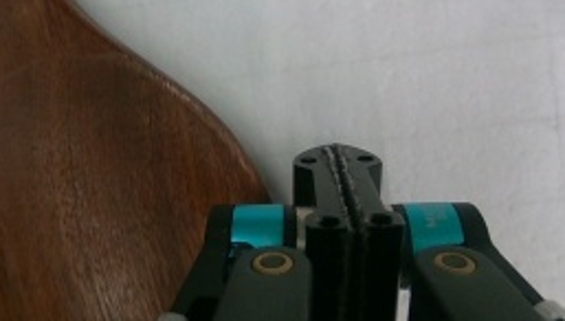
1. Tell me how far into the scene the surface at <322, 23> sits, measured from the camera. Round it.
11 cm
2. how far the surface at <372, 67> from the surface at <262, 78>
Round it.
3 cm
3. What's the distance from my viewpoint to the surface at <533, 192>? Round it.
11 cm
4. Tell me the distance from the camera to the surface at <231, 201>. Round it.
10 cm
